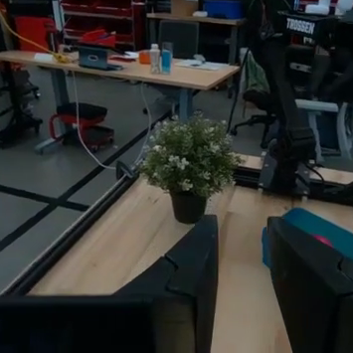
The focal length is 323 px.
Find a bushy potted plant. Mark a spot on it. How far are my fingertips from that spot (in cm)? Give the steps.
Where the fingertips would meet: pixel (243, 233), depth ≈ 11.0 cm
Bushy potted plant: pixel (187, 158), depth ≈ 57.4 cm
Ahead = object depth − fingertip depth = 57.4 − 11.0 = 46.4 cm
Right of the fingertips ≈ -5.6 cm
Down from the fingertips ≈ -5.2 cm
Straight-line distance = √(ahead² + right² + down²) = √(46.4² + (-5.6)² + (-5.2)²) = 47.0 cm
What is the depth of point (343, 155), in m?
2.04
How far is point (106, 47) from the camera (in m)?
2.30
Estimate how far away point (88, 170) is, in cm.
274.4
